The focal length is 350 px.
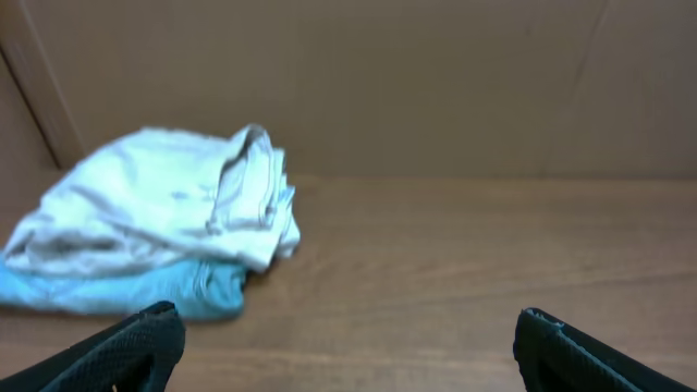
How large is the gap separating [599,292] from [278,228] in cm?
35.5

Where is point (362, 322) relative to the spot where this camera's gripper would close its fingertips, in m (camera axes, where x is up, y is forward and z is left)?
(-0.084, 0.234, -0.012)

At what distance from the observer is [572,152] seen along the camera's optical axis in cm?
61.4

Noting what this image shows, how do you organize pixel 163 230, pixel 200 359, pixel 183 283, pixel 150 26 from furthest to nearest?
1. pixel 150 26
2. pixel 163 230
3. pixel 183 283
4. pixel 200 359

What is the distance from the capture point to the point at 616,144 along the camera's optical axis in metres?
0.606

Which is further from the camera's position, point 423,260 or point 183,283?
point 423,260

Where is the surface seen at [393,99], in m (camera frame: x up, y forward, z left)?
(0.153, 0.557, -0.069)

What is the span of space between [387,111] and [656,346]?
42.8 centimetres

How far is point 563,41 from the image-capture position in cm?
51.5

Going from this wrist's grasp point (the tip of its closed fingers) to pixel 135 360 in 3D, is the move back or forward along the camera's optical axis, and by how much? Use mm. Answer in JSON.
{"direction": "back", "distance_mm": 19}

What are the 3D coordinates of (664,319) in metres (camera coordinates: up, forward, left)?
(-0.118, 0.335, -0.301)

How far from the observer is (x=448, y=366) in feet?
0.945

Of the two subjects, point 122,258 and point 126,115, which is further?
point 126,115

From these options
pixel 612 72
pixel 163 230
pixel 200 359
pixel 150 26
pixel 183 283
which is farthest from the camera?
pixel 612 72

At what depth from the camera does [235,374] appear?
27.9 cm

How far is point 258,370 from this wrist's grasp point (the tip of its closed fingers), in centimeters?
22.7

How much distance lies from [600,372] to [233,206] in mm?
386

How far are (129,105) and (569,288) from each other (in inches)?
25.99

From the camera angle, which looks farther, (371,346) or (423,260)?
(423,260)

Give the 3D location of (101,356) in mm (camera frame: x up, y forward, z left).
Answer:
(-30, 66, 47)

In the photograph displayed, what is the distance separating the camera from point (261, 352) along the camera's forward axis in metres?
0.298

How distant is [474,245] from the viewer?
0.442 metres

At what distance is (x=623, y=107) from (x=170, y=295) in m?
0.699

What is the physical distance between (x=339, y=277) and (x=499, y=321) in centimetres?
16.5

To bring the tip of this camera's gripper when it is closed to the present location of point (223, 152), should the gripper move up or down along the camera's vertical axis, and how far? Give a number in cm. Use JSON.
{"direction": "up", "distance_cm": 9.2}

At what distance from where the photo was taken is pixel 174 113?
0.566m

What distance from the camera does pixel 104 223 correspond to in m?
0.344
